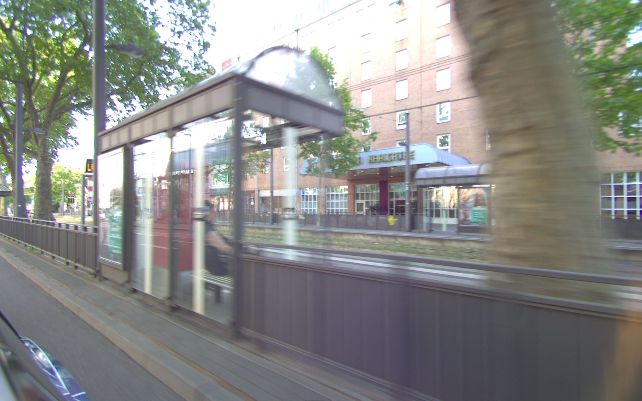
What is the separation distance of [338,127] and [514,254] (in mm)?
9507

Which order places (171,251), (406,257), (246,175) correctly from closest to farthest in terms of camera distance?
(246,175), (171,251), (406,257)

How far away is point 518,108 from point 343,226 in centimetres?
1844

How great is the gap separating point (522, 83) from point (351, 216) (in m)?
32.4

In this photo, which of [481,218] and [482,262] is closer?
[482,262]

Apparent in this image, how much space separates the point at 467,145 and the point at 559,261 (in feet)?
64.8

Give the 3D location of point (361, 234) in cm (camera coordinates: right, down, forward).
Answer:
(215, 161, 1590)

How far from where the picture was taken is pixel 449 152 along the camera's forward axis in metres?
28.5

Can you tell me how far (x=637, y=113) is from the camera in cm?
1258

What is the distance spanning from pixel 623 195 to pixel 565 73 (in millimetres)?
31931

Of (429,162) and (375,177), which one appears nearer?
(429,162)

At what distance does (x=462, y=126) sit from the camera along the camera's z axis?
27.7 m

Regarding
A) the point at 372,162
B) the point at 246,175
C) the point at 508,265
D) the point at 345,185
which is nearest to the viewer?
the point at 246,175

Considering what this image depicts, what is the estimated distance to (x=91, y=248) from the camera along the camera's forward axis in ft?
20.8

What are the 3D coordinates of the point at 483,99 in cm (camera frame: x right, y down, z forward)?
(143, -83, 285)

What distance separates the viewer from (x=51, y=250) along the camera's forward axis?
8573mm

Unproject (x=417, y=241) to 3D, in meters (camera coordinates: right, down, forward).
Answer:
(4.25, 1.71, 14.01)

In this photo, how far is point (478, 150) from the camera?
2692 centimetres

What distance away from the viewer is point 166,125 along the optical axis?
427cm

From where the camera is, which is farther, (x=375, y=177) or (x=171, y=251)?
(x=375, y=177)

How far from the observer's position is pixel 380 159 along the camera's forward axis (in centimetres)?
2428

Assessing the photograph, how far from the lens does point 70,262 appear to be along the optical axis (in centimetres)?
733

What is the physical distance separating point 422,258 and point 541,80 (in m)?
8.34
